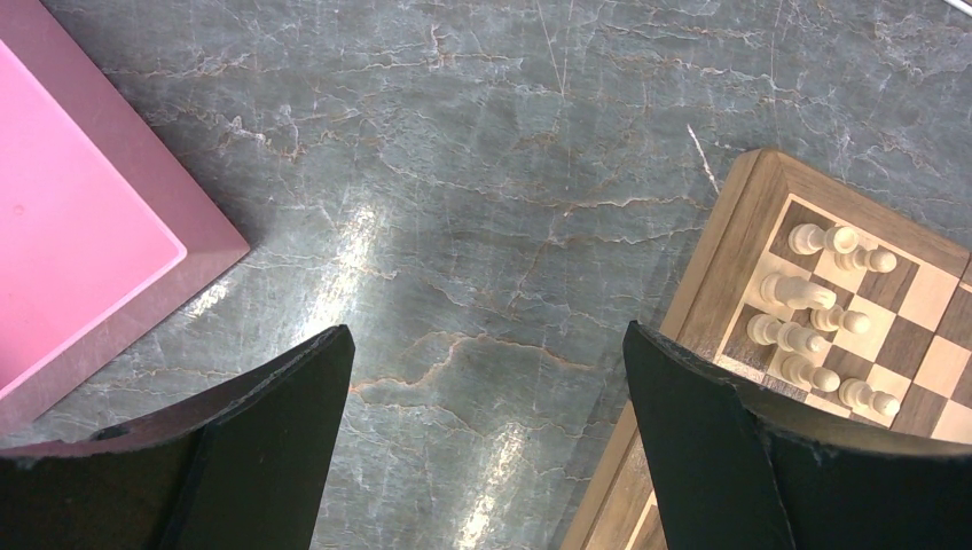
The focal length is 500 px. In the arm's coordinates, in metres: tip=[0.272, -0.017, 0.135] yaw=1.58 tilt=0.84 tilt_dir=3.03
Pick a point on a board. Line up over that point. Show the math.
Board: pixel (909, 355)
Where the gripper would land: (459, 299)
Offset right in the picture ≈ 0.259 m
Offset up in the picture ≈ -0.033 m
Picture right, in the arm's axes = (cos(yaw), sin(yaw)) = (cos(1.58), sin(1.58)) = (-0.009, 1.000)
Picture up, in the arm's axes = (-sin(yaw), cos(yaw)) = (-1.000, -0.009)
Move = offset right · picture right + offset up · picture up = 0.259 · (-0.009, 1.000) + (-0.033) · (-1.000, -0.009) = (0.031, 0.259) m
New position = tip + move = (0.272, -0.017) + (0.031, 0.259) = (0.303, 0.242) m
Length of the move = √(0.031² + 0.259²) = 0.261 m
Lined up to begin with (within 0.02 m)? 0.261 ≥ 0.02, so no
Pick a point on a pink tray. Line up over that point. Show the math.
Pink tray: pixel (119, 240)
Where the gripper would land: (459, 299)
Offset right in the picture ≈ -0.171 m
Offset up in the picture ≈ 0.033 m
Picture right, in the arm's axes = (cos(yaw), sin(yaw)) = (cos(1.58), sin(1.58)) = (-0.009, 1.000)
Picture up, in the arm's axes = (-sin(yaw), cos(yaw)) = (-1.000, -0.009)
Move = offset right · picture right + offset up · picture up = -0.171 · (-0.009, 1.000) + 0.033 · (-1.000, -0.009) = (-0.031, -0.171) m
New position = tip + move = (0.272, -0.017) + (-0.031, -0.171) = (0.241, -0.188) m
Length of the move = √((-0.031)² + (-0.171)²) = 0.174 m
Lined up to begin with (within 0.02 m)? 0.174 ≥ 0.02, so no
